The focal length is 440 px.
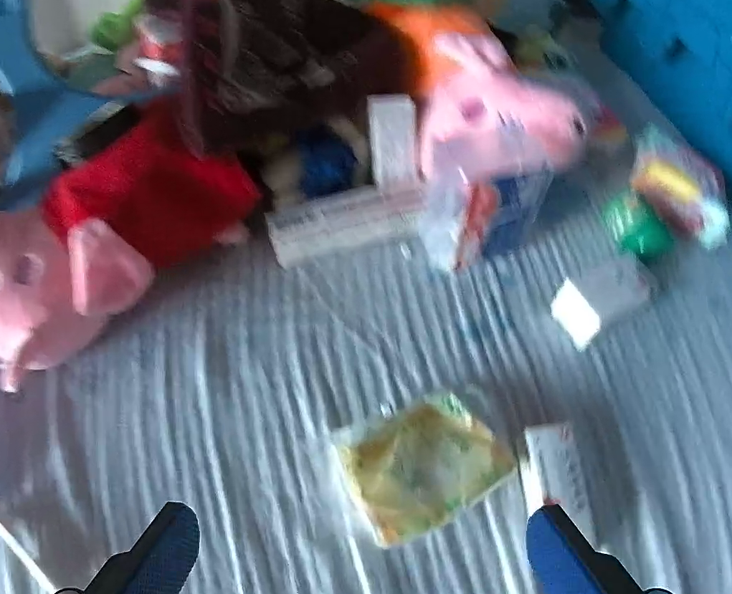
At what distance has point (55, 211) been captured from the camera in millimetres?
195

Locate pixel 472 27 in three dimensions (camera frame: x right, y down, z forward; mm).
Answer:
(75, -202, 274)

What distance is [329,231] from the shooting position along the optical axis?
26.0 centimetres

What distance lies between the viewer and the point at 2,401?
215mm

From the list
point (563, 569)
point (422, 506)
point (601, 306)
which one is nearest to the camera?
point (563, 569)

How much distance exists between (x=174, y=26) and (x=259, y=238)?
164 millimetres

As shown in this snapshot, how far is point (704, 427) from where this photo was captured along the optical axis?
21.0cm

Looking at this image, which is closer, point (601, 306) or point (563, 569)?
point (563, 569)

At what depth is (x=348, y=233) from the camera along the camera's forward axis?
0.264 meters

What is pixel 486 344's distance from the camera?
0.239 metres

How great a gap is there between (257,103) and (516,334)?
193 mm

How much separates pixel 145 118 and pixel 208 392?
0.158 meters

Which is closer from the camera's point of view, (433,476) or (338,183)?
(433,476)

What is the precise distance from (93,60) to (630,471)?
1.682ft

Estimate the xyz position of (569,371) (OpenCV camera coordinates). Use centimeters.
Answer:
(11.6, 3.9, 23.0)

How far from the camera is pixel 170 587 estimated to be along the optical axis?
0.077m

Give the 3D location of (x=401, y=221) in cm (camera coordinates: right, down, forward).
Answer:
(2.2, -4.6, 26.6)

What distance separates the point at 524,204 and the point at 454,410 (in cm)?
12.3

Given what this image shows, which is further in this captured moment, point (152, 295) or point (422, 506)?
point (152, 295)

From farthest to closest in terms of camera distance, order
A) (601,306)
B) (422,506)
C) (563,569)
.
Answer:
(601,306) > (422,506) > (563,569)

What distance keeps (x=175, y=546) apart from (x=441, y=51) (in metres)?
0.300

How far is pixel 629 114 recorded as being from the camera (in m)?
0.388

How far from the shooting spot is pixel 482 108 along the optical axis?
0.247 m
